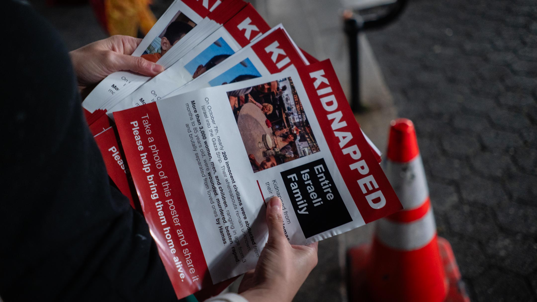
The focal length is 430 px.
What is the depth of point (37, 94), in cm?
56.7
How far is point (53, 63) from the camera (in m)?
0.579
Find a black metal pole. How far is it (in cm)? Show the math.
Pixel: (354, 62)
Endpoints: (352, 17), (357, 112)
Apparent size = √((357 − 352)² + (112 − 17)²) = 95 px
Actual size ≈ 45.0 cm
Distance = focal length × actual size / apparent size = 430 × 45.0 / 95 = 203.7 cm
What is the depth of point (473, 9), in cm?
282.9
